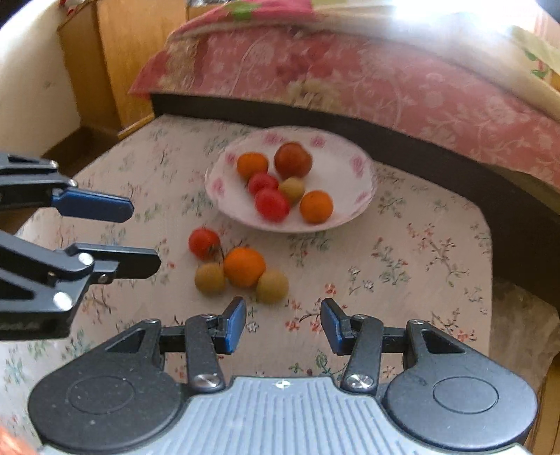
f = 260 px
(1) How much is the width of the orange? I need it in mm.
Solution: Roughly 32 mm.
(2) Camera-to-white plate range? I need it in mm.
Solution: It's about 293 mm away.
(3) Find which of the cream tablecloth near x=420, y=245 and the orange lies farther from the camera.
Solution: The cream tablecloth is further away.
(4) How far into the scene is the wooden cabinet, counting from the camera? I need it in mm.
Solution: About 543 mm from the camera.
